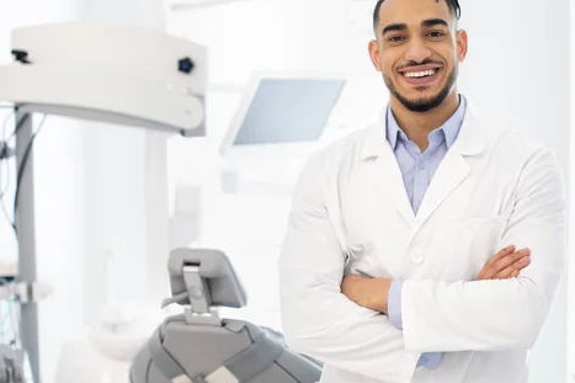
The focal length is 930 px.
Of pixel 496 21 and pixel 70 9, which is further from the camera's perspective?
pixel 70 9

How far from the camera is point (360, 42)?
10.3ft

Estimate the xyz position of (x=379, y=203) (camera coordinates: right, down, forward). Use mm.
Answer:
(170, 23, 1713)

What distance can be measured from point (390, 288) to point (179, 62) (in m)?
0.80

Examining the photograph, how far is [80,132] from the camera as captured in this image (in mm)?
3744

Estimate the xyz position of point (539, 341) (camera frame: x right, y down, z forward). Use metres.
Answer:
(0.70, 0.42, 2.59)

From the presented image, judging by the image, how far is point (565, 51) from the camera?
250 centimetres

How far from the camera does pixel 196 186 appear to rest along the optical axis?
2.54 metres

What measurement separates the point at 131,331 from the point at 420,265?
3.04 feet

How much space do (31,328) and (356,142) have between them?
106 cm

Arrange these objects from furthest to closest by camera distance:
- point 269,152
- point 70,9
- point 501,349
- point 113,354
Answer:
point 70,9 > point 269,152 > point 113,354 > point 501,349

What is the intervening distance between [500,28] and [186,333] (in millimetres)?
1225

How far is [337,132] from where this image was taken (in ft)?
10.1

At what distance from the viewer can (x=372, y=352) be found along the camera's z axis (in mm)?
1627

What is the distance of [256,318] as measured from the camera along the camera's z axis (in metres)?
3.12

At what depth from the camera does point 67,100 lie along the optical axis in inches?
78.0

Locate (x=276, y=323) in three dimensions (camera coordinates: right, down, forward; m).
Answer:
(-0.04, 0.45, 3.20)

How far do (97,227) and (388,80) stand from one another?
7.62 feet

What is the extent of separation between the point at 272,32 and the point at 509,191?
5.88ft

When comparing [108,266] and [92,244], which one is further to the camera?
[92,244]

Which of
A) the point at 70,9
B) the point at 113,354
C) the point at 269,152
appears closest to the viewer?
the point at 113,354

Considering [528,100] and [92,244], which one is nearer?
[528,100]

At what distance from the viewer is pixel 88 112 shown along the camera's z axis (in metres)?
2.03
